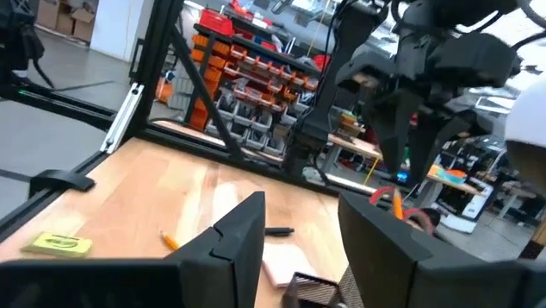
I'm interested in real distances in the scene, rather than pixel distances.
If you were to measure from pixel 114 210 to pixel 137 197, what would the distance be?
1.78 inches

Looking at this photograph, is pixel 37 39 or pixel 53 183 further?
pixel 37 39

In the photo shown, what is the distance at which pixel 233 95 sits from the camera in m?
2.150

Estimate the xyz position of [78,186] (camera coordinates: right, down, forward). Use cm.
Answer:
(-24.1, 4.1, 34.3)

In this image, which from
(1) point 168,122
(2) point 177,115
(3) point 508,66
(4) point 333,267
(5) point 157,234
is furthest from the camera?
(2) point 177,115

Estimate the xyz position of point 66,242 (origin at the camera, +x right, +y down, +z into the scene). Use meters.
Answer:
(-0.193, 0.082, 0.258)

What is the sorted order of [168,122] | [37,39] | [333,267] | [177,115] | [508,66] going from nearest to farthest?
[508,66] < [333,267] < [37,39] < [168,122] < [177,115]

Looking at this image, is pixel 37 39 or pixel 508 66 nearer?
pixel 508 66

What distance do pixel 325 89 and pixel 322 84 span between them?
0.040 ft

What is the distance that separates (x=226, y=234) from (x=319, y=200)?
57.9 centimetres

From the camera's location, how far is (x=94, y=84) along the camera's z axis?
3539 mm

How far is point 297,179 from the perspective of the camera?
0.658 metres

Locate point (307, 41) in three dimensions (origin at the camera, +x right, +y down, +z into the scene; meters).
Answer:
(0.487, -1.603, 3.983)

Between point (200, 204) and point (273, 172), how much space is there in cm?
24.7

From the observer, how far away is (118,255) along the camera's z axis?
275mm

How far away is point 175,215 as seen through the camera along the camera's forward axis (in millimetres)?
375

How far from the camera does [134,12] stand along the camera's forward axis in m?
4.541

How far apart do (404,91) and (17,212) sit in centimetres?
40.4

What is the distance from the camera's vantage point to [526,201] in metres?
4.776

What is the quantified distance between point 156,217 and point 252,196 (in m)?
0.298

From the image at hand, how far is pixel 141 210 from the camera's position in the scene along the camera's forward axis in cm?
35.5

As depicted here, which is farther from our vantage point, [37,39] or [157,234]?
[37,39]

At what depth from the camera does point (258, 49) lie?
2089 millimetres
